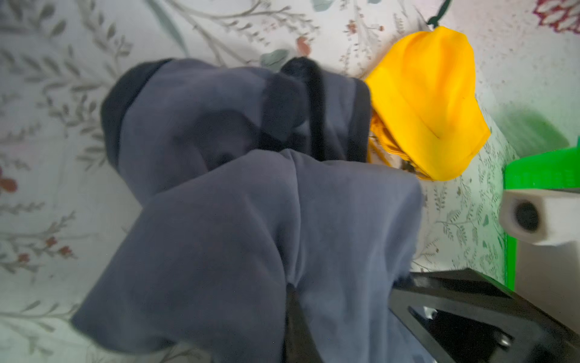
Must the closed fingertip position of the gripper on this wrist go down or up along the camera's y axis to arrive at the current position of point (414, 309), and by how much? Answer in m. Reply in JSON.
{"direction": "down", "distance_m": 0.034}

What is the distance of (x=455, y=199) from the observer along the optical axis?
277 mm

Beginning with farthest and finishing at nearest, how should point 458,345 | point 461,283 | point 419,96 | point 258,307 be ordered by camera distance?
point 419,96 → point 461,283 → point 458,345 → point 258,307

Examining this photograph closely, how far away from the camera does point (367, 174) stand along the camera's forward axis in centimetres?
13.0

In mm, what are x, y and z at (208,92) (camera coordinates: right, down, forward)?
(-35, -44, 110)

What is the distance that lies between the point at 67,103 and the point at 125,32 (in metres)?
0.045

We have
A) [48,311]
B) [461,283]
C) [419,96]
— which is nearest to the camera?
[48,311]

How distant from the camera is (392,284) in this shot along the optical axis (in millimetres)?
148

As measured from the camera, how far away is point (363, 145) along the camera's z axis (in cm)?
16.0

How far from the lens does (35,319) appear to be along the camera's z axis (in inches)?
3.42

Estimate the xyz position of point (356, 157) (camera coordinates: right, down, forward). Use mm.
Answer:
(63, -17, 158)

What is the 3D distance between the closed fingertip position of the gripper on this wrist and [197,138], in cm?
8.3

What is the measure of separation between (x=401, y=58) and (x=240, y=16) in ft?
0.516

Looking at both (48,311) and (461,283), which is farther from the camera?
(461,283)

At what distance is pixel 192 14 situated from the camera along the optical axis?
123 millimetres

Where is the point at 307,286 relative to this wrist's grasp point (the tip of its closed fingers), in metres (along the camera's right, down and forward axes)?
(0.018, 0.002, 0.013)

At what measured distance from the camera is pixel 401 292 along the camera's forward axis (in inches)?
5.62

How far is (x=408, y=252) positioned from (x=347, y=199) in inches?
2.86

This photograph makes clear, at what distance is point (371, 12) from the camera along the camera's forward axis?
20.4 centimetres

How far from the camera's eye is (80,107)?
9.7 cm

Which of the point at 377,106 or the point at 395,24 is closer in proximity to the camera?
the point at 377,106

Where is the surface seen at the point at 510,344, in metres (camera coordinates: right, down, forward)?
(0.133, 0.086, 0.114)

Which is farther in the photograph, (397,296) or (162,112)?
(397,296)

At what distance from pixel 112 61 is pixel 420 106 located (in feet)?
0.876

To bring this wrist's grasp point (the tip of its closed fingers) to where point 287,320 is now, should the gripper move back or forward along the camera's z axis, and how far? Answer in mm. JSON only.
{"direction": "back", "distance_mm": 25}

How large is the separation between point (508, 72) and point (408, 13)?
0.293m

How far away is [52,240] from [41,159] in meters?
0.034
